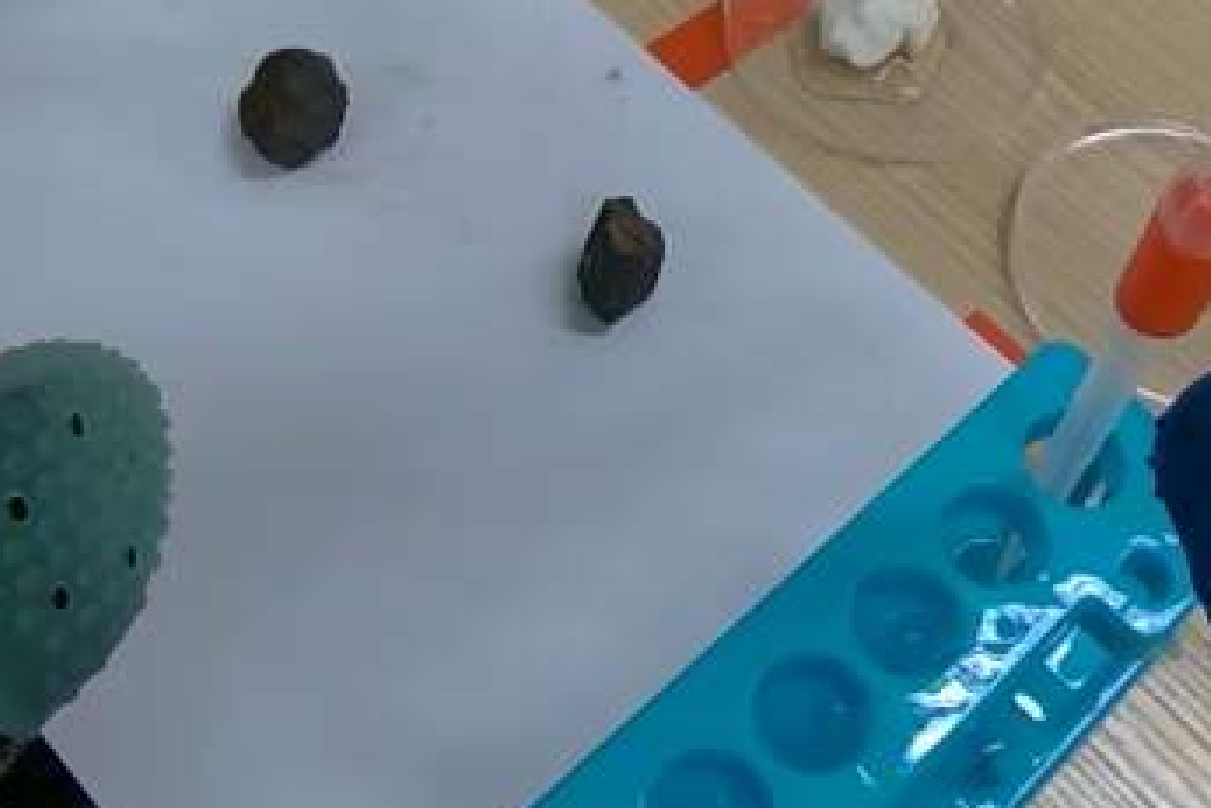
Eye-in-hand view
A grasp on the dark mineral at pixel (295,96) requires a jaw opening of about 3 cm.
